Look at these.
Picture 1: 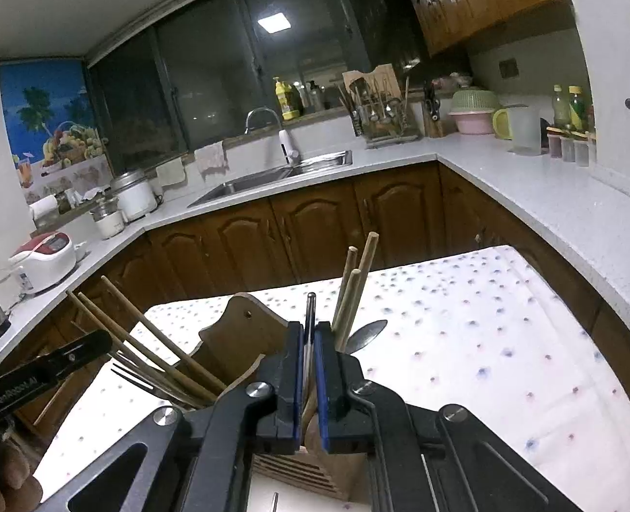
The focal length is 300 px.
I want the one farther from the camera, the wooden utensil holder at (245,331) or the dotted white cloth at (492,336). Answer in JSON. {"value": "dotted white cloth"}
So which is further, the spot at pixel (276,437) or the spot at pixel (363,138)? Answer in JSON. {"value": "spot at pixel (363,138)"}
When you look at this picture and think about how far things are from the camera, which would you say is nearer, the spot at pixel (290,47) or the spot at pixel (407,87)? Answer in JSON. {"value": "spot at pixel (407,87)"}
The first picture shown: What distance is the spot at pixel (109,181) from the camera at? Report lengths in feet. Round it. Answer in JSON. {"value_ft": 6}
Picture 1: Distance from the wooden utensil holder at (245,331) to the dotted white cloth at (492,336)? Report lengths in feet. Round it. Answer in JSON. {"value_ft": 1}
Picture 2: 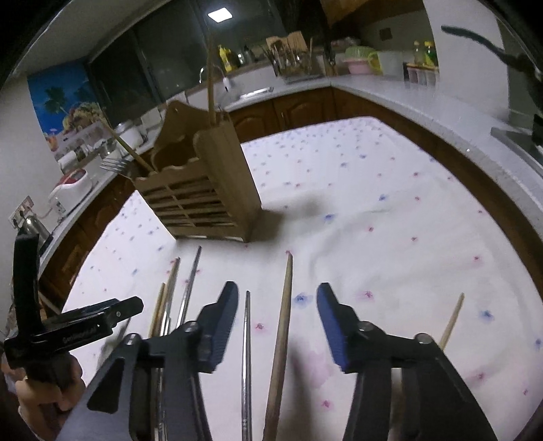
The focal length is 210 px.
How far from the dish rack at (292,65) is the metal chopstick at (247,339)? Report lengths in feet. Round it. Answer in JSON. {"value_ft": 5}
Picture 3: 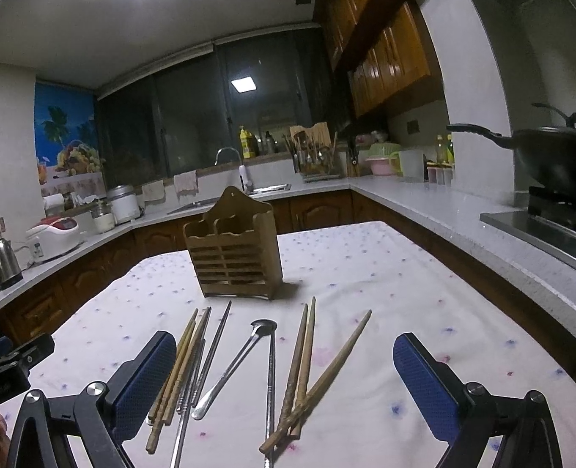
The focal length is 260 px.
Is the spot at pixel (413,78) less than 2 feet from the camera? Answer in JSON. {"value": false}
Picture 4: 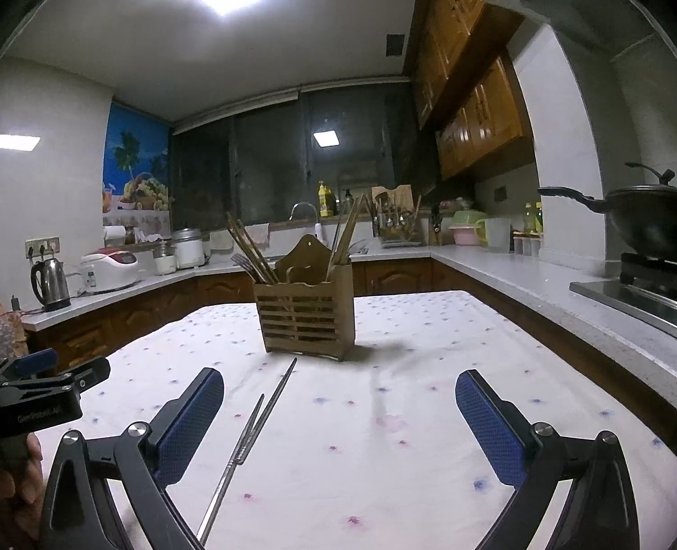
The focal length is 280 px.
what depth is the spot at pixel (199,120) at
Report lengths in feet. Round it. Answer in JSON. {"value_ft": 7}
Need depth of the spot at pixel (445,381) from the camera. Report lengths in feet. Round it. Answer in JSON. {"value_ft": 1}
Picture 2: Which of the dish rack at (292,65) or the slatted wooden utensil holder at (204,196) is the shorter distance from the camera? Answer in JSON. {"value": "slatted wooden utensil holder"}
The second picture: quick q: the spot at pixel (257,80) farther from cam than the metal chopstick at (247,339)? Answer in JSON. {"value": true}
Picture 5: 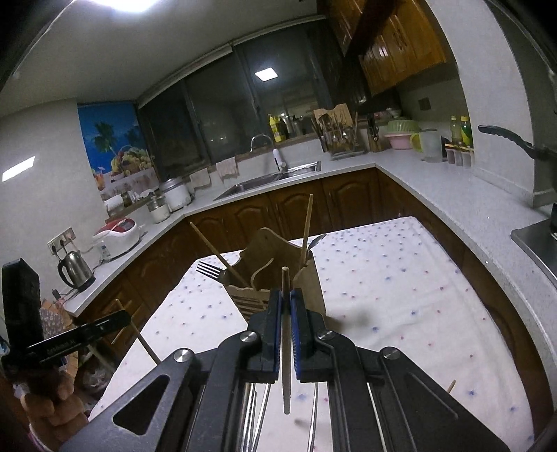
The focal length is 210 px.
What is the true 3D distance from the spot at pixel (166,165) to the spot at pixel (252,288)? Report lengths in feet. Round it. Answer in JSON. {"value_ft": 8}
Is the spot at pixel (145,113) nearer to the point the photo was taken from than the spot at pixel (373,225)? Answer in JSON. {"value": false}
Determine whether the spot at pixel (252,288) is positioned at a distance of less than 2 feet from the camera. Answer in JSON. {"value": true}
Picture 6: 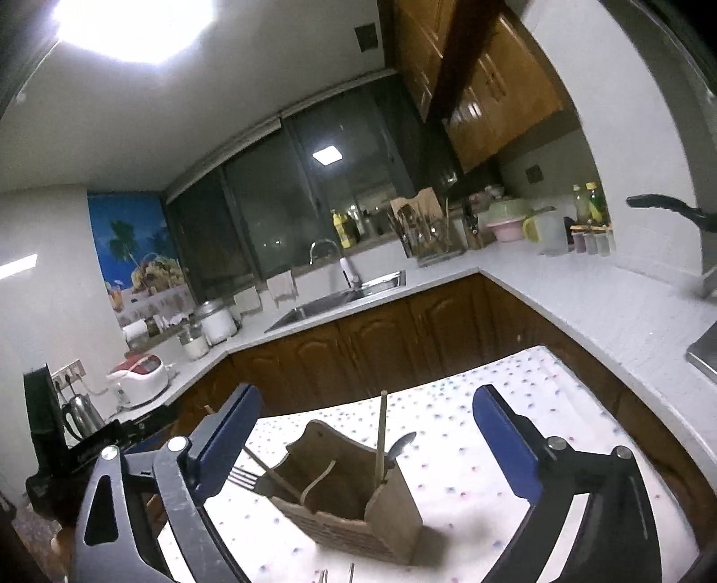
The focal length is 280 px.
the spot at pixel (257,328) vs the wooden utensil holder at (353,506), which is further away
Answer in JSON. {"value": "spot at pixel (257,328)"}
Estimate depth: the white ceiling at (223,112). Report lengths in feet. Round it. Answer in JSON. {"value_ft": 4}
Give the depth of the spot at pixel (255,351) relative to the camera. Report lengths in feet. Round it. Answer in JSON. {"value_ft": 5}
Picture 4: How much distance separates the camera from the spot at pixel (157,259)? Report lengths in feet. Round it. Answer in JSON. {"value_ft": 5}
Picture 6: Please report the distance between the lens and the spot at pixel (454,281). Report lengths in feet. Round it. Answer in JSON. {"value_ft": 4}
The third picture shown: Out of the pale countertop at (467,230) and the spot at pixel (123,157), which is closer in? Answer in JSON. {"value": "pale countertop at (467,230)"}
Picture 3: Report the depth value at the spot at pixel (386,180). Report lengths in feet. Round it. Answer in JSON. {"value_ft": 4}
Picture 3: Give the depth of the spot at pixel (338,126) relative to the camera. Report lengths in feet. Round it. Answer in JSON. {"value_ft": 7}
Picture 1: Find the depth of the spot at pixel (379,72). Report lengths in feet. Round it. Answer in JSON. {"value_ft": 4}
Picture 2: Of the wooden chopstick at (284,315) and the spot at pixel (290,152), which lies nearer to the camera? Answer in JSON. {"value": "wooden chopstick at (284,315)"}
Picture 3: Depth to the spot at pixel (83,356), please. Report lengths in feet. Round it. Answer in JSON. {"value_ft": 1}
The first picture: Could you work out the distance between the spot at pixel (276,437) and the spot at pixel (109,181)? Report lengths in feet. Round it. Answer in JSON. {"value_ft": 8}
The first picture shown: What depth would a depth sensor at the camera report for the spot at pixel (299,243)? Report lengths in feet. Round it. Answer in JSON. {"value_ft": 4}
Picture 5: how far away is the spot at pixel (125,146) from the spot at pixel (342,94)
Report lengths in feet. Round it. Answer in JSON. {"value_ft": 7}
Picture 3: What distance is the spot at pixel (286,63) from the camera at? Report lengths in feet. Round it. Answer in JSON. {"value_ft": 6}
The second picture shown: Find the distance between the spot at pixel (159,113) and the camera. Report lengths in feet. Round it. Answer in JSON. {"value_ft": 5}
